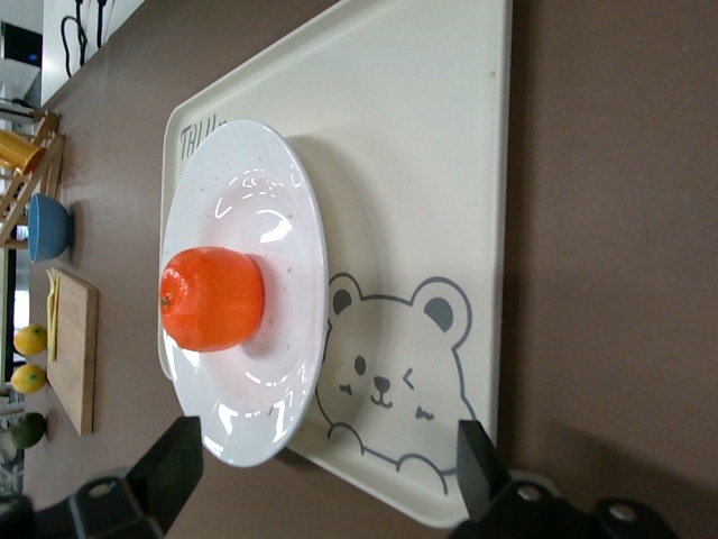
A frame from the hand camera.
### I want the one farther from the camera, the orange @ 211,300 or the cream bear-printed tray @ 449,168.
The orange.

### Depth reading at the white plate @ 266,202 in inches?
12.1 inches.

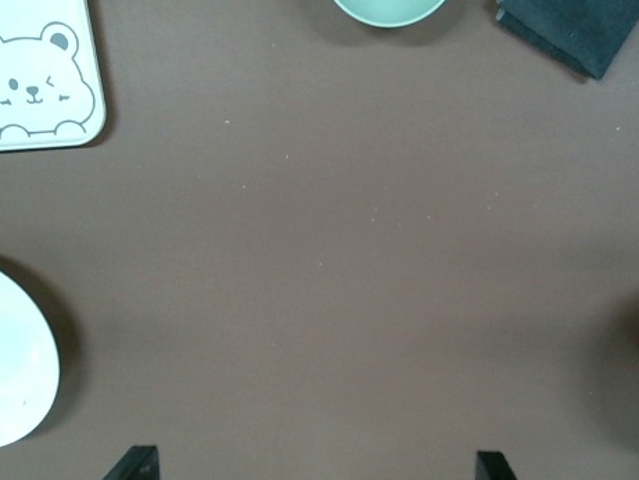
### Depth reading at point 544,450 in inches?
22.4 inches.

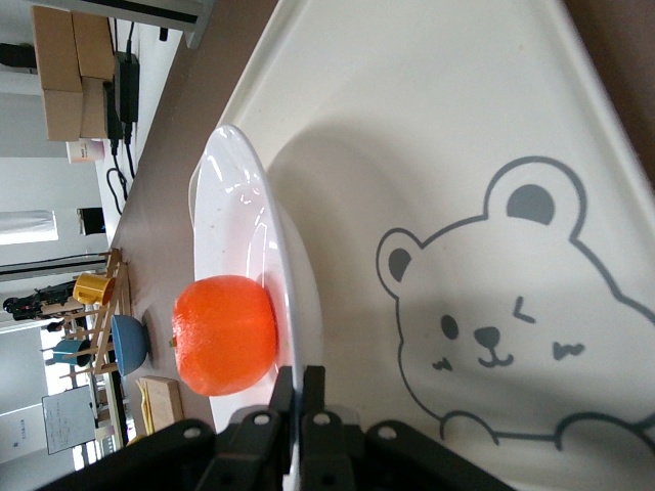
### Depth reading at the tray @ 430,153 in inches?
6.7 inches.

